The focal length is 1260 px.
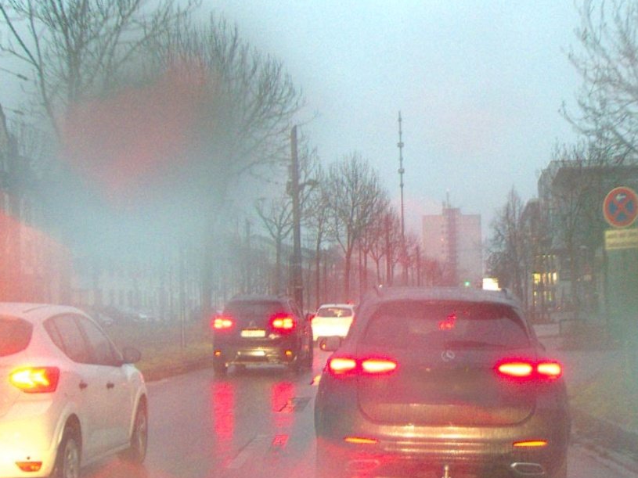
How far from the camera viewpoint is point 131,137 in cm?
2688

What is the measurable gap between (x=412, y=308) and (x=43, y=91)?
688 inches

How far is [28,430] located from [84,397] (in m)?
1.17

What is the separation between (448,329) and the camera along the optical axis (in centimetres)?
832

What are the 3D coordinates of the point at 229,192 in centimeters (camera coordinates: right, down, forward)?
(-260, -129, 3766)

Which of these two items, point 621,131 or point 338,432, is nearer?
point 338,432

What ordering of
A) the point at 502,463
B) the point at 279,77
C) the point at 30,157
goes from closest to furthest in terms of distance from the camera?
the point at 502,463
the point at 279,77
the point at 30,157

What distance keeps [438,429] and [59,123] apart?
17688 mm

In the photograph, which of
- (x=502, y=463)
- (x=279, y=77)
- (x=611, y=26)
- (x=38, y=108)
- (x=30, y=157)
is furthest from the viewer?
(x=30, y=157)

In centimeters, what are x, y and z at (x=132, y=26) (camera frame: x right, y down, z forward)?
(-361, -397, 2541)

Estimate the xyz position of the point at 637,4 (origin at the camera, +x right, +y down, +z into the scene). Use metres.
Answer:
(4.81, -3.39, 18.90)

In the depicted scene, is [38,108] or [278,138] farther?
[278,138]

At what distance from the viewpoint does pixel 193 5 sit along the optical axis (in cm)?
2470

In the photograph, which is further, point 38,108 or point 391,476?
point 38,108

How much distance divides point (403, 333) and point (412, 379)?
0.29 m

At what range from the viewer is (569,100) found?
758 inches

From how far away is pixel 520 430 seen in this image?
8.18 m

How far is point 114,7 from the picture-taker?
2626 cm

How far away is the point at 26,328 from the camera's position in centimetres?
924

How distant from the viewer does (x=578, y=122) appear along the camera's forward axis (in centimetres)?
1937

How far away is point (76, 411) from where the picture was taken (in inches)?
372

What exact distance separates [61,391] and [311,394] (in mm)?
1910

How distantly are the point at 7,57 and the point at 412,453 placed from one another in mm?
17755
